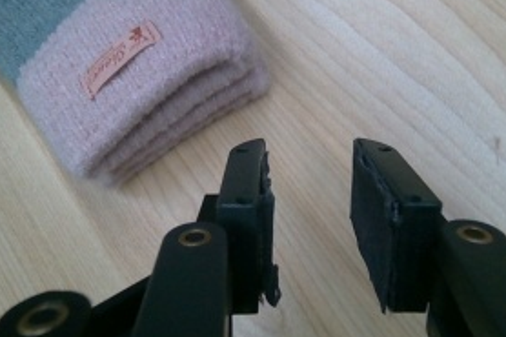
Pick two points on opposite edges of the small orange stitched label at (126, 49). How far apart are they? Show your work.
True size ≈ 3.1 cm
Edges: (84, 88), (153, 26)
Size in pixels = √((153 - 84)² + (88 - 26)²) = 93 px
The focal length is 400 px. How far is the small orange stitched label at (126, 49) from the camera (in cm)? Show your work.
Distance from the camera = focal length × true size / size in pixels = 400 × 3.1 / 93 = 13.3 cm
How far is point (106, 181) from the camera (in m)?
0.150
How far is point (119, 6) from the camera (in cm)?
13.7
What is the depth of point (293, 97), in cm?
15.9
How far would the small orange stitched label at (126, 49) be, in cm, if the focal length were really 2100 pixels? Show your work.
Distance from the camera = focal length × true size / size in pixels = 2100 × 3.1 / 93 = 70.0 cm
